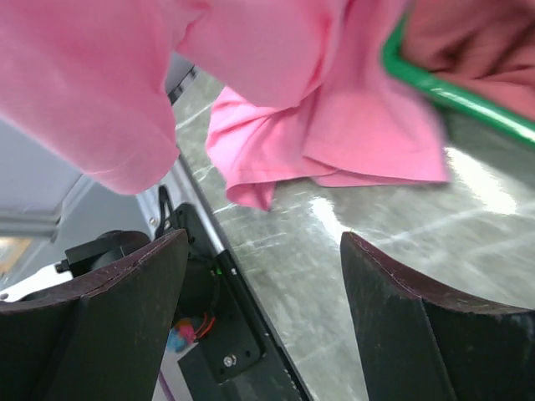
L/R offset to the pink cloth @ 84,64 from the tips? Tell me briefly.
Estimate: 7.6 centimetres to the left.
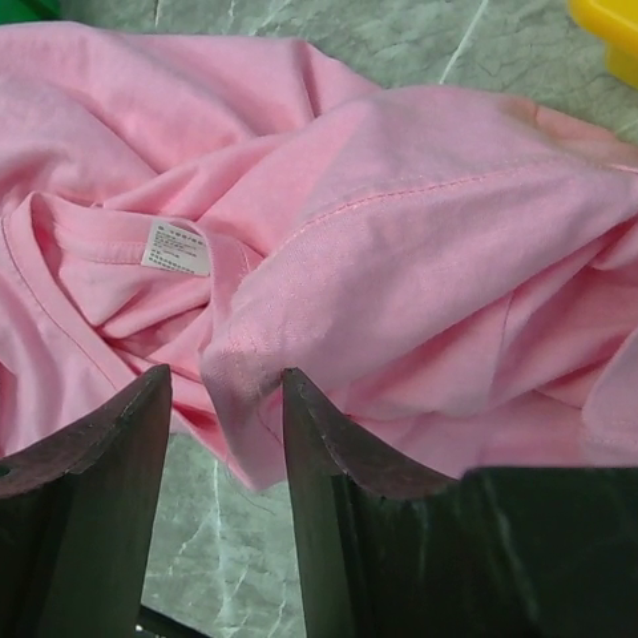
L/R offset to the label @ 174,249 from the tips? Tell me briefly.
Estimate: 2.5 centimetres to the left.
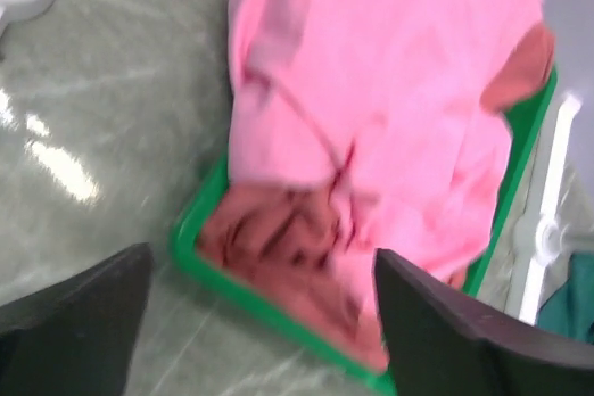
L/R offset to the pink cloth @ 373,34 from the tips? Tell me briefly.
Estimate: 5.6 centimetres to the right.
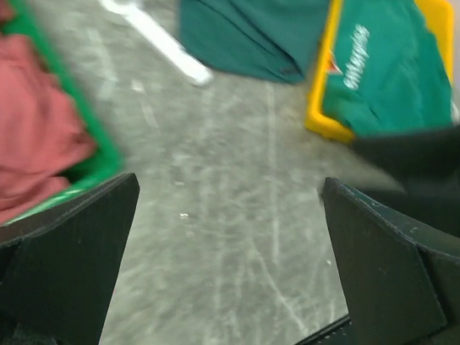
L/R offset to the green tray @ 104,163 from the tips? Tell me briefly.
Estimate: 17.6 centimetres to the left.
